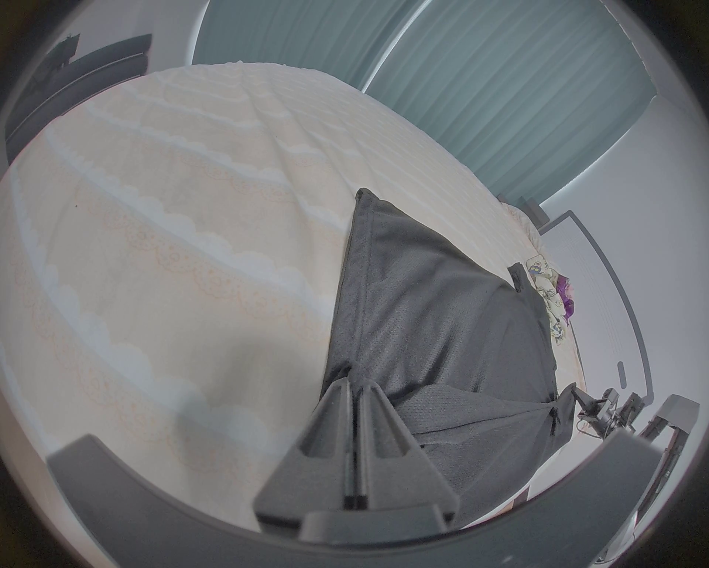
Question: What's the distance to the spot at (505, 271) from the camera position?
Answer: Approx. 0.358 m.

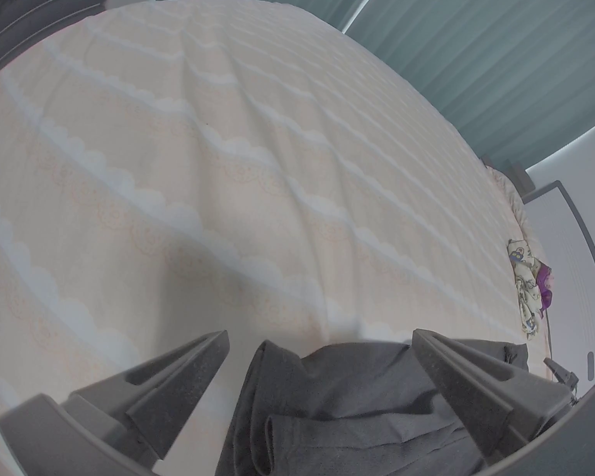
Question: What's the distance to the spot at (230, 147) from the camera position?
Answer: Approx. 0.146 m.

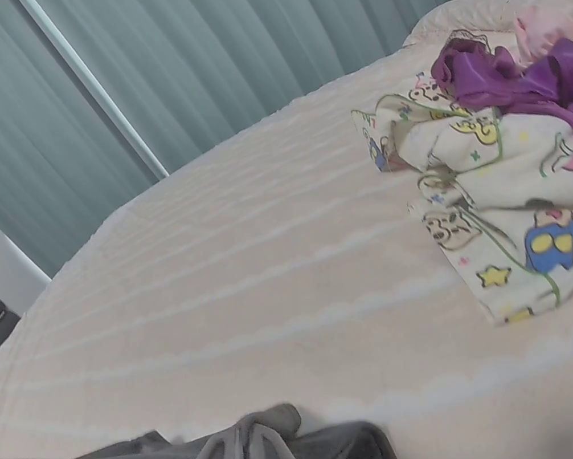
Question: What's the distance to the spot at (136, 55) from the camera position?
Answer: Approx. 1.258 m.

